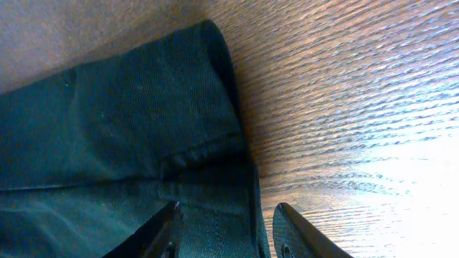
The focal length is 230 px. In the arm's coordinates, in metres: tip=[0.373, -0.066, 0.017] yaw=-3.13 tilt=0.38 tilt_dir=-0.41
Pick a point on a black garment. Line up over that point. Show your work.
Black garment: pixel (123, 140)
Spot straight below the gripper: (241, 189)
Error right in the image ≈ -0.071 m
Error up in the image ≈ 0.016 m
Image right, in the arm's axes = (cos(yaw), sin(yaw)) = (cos(-3.13), sin(-3.13)) = (-1.000, -0.012)
Image up, in the arm's axes = (-sin(yaw), cos(yaw)) = (0.012, -1.000)
Move = error right · image right + error up · image up = -0.071 · (-1.000, -0.012) + 0.016 · (0.012, -1.000) = (0.071, -0.015) m
Goal = tip + move = (0.373, -0.066) + (0.071, -0.015) = (0.444, -0.081) m
Length of the move = √(0.071² + (-0.015)²) = 0.073 m
Lined up to begin with (within 0.02 m)? 0.073 ≥ 0.02, so no
